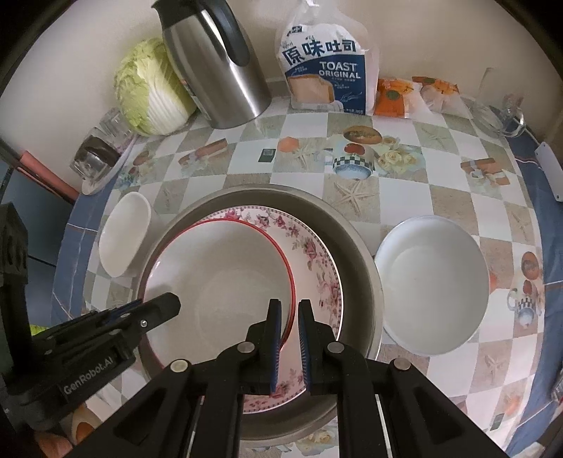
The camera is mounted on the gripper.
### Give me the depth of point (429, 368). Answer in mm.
159 mm.

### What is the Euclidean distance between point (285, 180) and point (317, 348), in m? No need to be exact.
0.22 m.

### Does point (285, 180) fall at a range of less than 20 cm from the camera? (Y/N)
N.

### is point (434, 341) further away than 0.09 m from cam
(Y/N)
Y.

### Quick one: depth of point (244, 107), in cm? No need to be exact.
29 cm.

